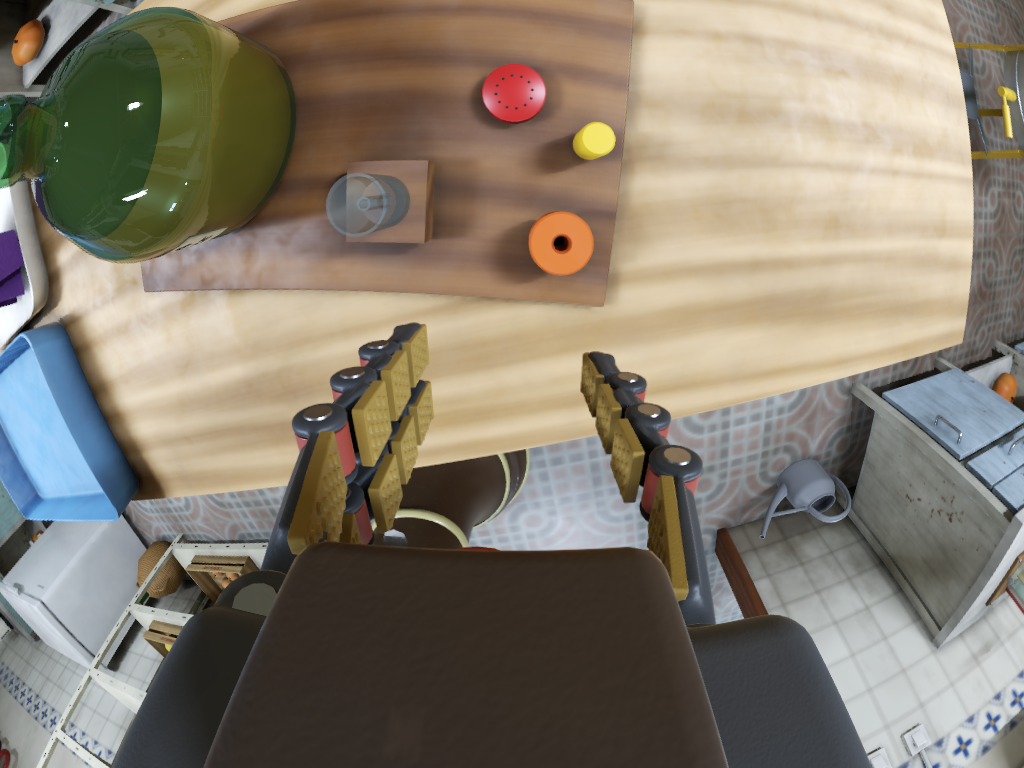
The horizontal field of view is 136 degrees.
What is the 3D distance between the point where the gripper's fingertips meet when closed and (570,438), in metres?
0.251

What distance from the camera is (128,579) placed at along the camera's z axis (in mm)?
1545

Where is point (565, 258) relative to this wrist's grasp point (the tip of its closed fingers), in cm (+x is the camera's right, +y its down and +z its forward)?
(4.0, -8.9, 12.0)

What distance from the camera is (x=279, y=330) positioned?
36.2 centimetres

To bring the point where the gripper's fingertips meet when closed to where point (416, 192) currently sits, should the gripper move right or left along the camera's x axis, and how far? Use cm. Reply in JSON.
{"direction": "left", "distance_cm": 6.3}

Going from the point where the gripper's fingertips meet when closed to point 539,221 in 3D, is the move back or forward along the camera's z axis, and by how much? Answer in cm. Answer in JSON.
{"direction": "forward", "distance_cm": 11.0}

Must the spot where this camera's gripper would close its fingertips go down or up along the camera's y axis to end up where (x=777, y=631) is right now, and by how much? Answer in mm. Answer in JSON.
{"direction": "down", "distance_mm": 29}

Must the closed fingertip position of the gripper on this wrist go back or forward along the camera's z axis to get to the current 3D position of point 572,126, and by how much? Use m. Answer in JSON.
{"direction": "forward", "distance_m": 0.111}

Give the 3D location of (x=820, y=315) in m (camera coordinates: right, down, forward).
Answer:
(0.305, -0.068, 0.349)

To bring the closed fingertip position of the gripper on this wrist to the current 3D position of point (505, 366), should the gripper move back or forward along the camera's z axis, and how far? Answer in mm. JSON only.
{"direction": "forward", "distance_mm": 208}

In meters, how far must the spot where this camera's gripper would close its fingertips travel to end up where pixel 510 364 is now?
0.208

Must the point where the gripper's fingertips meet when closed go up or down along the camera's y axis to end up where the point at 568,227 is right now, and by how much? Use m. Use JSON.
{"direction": "up", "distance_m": 0.109}

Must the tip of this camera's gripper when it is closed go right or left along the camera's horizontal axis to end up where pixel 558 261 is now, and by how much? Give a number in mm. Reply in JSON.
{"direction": "right", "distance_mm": 35}

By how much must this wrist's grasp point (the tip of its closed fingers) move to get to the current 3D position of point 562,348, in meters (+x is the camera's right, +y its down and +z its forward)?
(0.046, -0.033, 0.200)

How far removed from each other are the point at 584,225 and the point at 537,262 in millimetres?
42

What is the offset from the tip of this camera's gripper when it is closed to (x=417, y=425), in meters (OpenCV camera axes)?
(-0.035, 0.014, -0.001)

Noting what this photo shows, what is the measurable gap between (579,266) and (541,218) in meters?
0.043

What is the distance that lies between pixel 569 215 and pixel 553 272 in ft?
0.137

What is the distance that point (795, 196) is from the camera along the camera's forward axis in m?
0.303

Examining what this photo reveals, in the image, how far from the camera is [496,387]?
0.385 m
